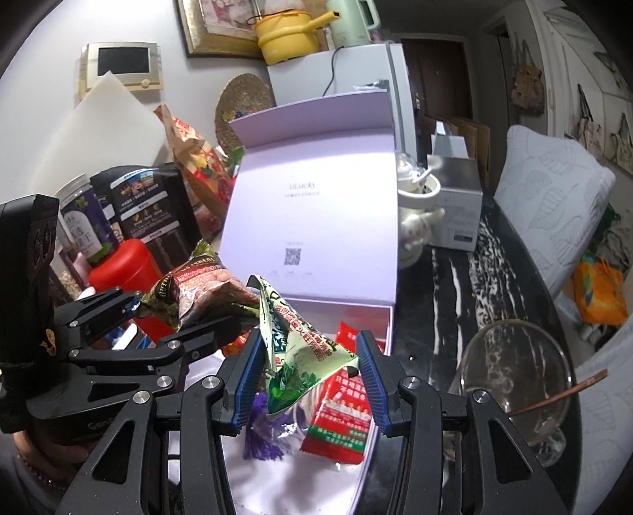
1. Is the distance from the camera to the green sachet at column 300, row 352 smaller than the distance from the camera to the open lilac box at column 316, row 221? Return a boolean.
true
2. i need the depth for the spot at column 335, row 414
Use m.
about 0.174 m
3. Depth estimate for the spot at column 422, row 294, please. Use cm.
about 30.2 cm
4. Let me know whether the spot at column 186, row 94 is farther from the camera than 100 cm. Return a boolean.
false
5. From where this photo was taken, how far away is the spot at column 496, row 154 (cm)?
about 210.3 cm
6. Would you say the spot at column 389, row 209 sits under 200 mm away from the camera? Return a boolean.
false
